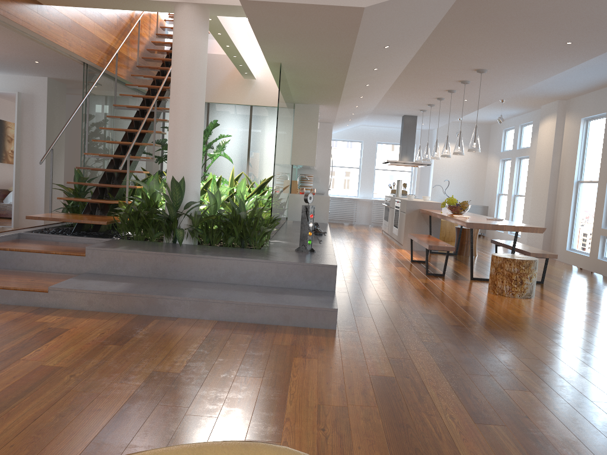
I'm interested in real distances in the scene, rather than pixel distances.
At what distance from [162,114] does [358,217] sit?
6199 mm

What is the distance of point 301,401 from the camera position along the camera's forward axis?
2.50m

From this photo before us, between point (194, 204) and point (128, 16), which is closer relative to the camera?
point (194, 204)

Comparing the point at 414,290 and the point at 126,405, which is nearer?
the point at 126,405

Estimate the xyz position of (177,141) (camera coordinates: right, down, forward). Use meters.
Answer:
(-1.17, -0.80, 4.90)

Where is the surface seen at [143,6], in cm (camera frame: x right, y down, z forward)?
(-151, -209, 497)

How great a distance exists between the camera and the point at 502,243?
709 centimetres

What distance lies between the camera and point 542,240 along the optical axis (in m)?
9.22

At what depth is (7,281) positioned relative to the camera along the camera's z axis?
398 cm

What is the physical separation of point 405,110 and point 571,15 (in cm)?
595

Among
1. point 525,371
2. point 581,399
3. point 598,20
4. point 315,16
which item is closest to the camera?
point 581,399

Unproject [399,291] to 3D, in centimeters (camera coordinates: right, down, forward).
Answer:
(96, 64, 527)

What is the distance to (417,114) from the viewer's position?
10650 mm

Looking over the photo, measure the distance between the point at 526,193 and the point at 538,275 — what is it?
3.83 meters

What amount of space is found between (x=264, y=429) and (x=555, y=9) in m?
3.89

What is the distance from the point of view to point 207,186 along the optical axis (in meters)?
5.88

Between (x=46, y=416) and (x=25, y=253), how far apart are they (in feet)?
8.55

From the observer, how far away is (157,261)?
4.36 metres

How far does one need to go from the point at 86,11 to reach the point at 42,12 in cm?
98

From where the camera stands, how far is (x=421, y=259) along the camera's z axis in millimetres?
7814

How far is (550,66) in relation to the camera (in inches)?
234

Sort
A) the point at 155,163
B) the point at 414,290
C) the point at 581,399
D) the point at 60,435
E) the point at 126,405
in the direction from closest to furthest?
the point at 60,435 < the point at 126,405 < the point at 581,399 < the point at 414,290 < the point at 155,163
